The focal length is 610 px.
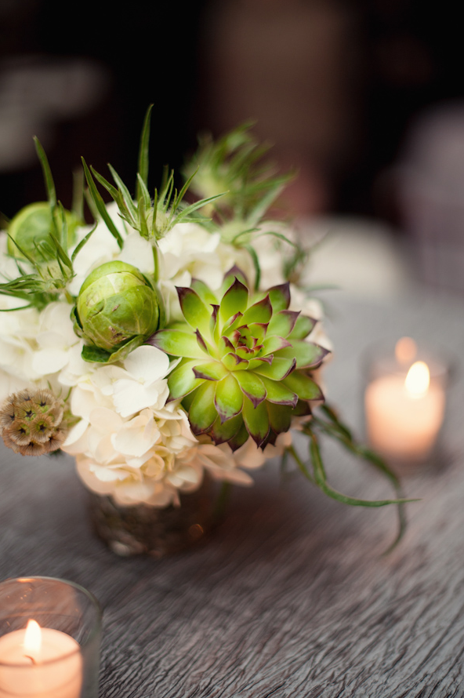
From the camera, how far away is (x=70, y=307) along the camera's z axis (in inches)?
19.2

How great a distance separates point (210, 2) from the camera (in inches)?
119

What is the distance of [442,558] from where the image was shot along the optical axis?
61 cm

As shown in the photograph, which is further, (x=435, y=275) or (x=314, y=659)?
(x=435, y=275)

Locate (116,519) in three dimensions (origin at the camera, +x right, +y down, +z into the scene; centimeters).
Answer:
(-11, 16, 59)

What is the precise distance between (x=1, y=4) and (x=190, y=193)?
121 centimetres

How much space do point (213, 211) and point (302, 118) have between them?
263cm

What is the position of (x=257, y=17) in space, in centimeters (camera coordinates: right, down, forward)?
(12, -161, 298)

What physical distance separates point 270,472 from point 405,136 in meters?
2.70

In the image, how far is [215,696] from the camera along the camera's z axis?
471mm

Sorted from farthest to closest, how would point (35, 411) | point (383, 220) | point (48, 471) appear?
point (383, 220) → point (48, 471) → point (35, 411)

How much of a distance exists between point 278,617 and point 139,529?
152mm

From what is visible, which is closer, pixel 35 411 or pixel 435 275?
pixel 35 411

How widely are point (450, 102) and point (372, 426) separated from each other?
8.56ft

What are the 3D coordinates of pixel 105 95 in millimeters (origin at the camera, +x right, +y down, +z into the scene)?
(-551, -1104, 2675)

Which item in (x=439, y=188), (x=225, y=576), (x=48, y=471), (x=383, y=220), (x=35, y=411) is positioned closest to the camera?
(x=35, y=411)

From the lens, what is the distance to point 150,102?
9.49ft

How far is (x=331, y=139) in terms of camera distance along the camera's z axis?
3.08 metres

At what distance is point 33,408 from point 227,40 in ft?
9.96

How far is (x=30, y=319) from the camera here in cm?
51

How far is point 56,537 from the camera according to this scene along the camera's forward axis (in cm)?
62

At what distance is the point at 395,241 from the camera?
241 cm

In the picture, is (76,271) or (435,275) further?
(435,275)
